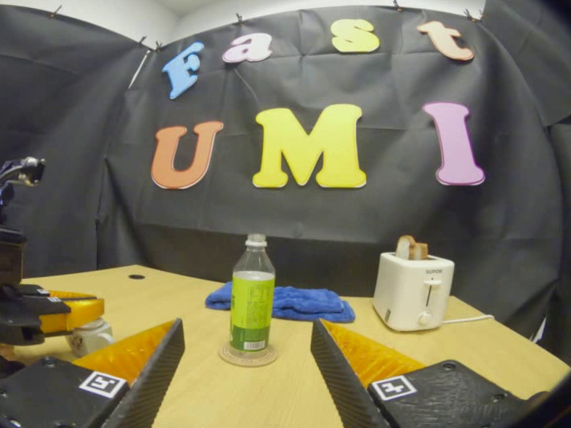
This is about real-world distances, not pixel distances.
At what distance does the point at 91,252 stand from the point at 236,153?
855mm

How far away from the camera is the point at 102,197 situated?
38.94 inches

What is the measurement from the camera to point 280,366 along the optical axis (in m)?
0.310

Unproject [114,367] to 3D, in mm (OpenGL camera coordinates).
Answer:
(-69, -75, -70)

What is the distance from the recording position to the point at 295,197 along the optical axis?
0.765 meters

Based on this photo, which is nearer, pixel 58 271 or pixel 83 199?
pixel 58 271

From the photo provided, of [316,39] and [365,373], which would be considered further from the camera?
[316,39]

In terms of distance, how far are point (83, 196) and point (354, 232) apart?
1.143 metres

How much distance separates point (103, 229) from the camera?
0.969 m

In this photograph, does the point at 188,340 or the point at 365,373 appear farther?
the point at 188,340

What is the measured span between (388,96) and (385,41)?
0.385 meters

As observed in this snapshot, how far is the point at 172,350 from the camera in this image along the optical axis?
0.106m

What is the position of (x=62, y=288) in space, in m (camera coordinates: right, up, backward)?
(-0.594, -0.236, -0.470)

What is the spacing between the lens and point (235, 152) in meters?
0.847

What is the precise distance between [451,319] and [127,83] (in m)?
1.861

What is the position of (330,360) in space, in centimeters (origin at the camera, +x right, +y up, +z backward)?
(2.4, -7.9, -10.4)

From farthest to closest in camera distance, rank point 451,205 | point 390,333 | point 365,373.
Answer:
point 451,205, point 390,333, point 365,373

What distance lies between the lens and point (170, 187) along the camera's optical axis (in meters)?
0.900

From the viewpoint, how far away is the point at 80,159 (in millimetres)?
888

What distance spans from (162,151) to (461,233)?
3.733ft

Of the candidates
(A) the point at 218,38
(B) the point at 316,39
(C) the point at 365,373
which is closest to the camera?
(C) the point at 365,373

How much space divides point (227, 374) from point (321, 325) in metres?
0.236

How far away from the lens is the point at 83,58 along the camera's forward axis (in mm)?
816
